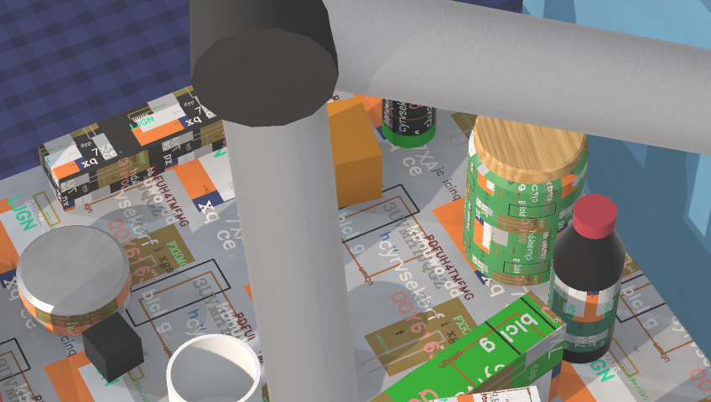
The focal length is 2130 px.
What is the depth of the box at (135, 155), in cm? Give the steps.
Actual size ≈ 5.5 cm
Edges: (119, 114), (145, 178)
Size in pixels = √((145 - 119)² + (178 - 114)²) = 69 px
Distance = focal length · actual size / size in pixels = 2130 · 5.5 / 69 = 169.8 cm
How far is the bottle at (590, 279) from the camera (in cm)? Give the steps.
Actual size ≈ 5.0 cm
Edges: (551, 274), (621, 283)
Size in pixels = √((621 - 551)² + (283 - 274)²) = 71 px
Distance = focal length · actual size / size in pixels = 2130 · 5.0 / 71 = 150.0 cm
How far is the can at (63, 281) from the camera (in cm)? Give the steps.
Actual size ≈ 8.4 cm
Edges: (18, 288), (130, 272)
Size in pixels = √((130 - 18)² + (288 - 272)²) = 113 px
Distance = focal length · actual size / size in pixels = 2130 · 8.4 / 113 = 158.3 cm
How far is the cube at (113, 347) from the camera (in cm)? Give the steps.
Actual size ≈ 4.3 cm
Edges: (98, 322), (128, 371)
Size in pixels = √((128 - 98)² + (371 - 322)²) = 57 px
Distance = focal length · actual size / size in pixels = 2130 · 4.3 / 57 = 160.7 cm
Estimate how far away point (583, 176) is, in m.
1.56
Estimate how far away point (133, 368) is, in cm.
158.2
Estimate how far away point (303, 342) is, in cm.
100.3
